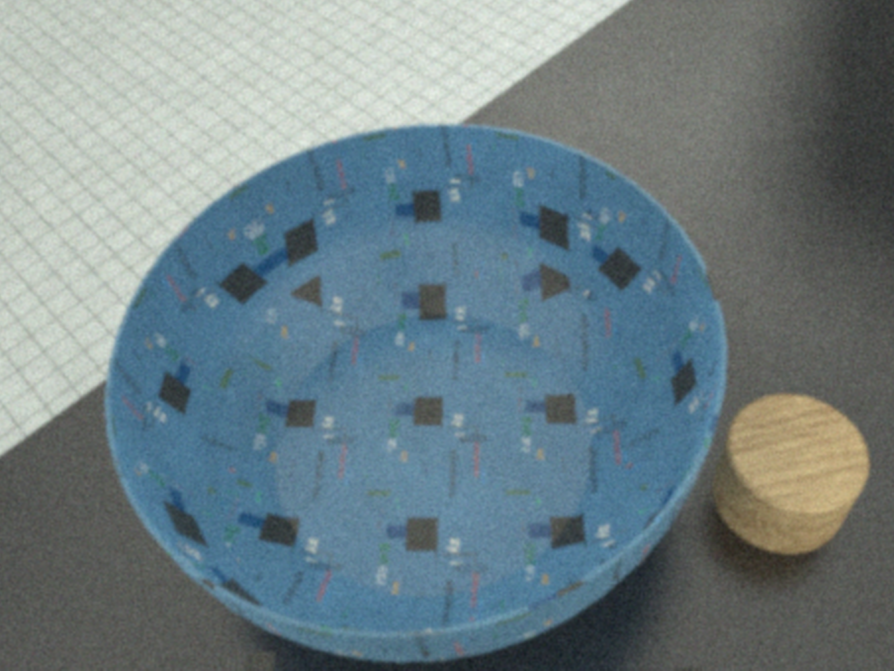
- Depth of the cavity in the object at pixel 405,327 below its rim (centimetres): 9 centimetres
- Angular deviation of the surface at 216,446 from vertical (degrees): 42°
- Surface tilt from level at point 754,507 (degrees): 90°
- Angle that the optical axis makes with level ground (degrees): 53°
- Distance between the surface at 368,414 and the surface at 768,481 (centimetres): 18 centimetres
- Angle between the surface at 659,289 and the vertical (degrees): 16°
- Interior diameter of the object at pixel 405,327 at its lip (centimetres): 24 centimetres
